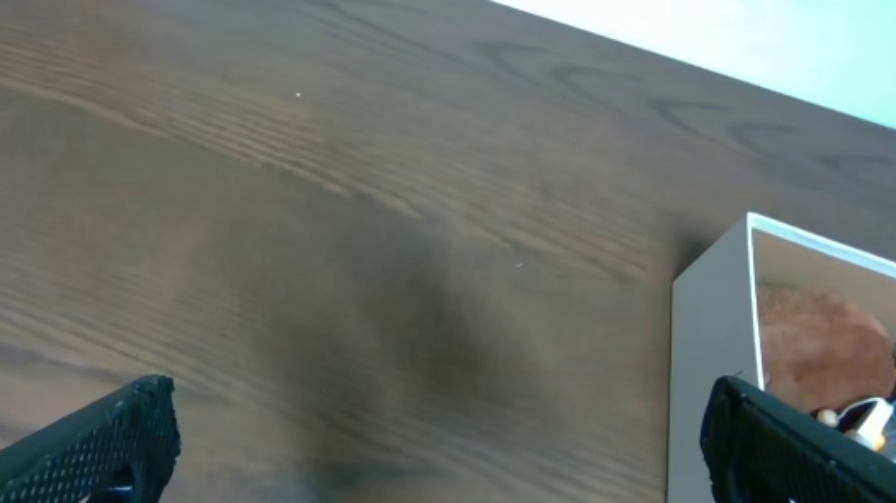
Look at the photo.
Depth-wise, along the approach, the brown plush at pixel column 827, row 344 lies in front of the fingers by 20.8 centimeters.
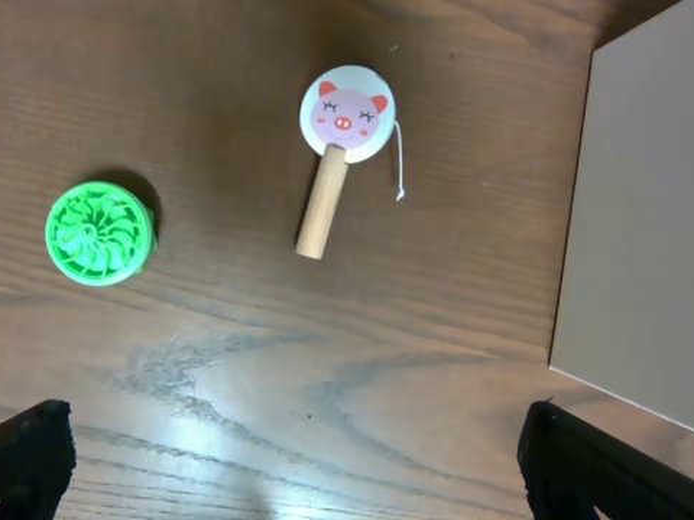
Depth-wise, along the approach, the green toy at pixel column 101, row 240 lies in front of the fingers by 14.1 centimeters.
